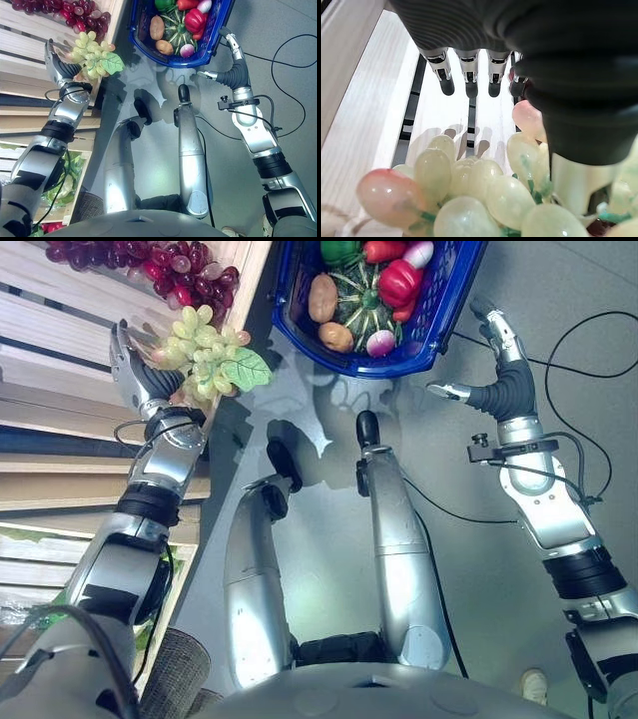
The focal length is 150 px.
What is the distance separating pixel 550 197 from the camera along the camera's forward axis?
0.083 meters

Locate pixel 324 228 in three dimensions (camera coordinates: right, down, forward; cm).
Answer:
(-10.0, 6.3, 9.6)

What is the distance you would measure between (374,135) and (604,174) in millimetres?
170

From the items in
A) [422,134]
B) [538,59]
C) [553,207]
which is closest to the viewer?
[538,59]

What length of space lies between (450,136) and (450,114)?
2.7cm

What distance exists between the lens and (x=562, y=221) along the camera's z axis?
2.77 inches

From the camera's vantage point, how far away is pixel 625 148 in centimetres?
5.9

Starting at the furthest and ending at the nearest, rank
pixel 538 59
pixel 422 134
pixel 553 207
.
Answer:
pixel 422 134 > pixel 553 207 > pixel 538 59

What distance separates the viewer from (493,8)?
1.92 inches

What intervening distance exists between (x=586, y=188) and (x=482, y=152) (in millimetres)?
126

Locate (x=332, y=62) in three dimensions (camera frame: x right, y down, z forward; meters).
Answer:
(-0.116, -0.051, 0.119)

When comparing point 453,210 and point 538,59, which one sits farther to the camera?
point 453,210

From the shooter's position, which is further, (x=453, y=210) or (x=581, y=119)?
(x=453, y=210)

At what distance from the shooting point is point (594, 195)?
7.1 cm

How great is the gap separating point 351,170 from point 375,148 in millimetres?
24

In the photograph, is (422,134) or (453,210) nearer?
(453,210)

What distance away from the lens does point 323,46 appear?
0.107 m

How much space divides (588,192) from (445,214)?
0.068m

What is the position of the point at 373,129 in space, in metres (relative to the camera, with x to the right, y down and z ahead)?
(-0.102, 0.001, 0.146)

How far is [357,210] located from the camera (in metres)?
0.118

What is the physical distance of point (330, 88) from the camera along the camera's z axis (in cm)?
12.3

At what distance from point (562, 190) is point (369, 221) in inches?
5.27

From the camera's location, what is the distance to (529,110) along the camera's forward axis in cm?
9.9
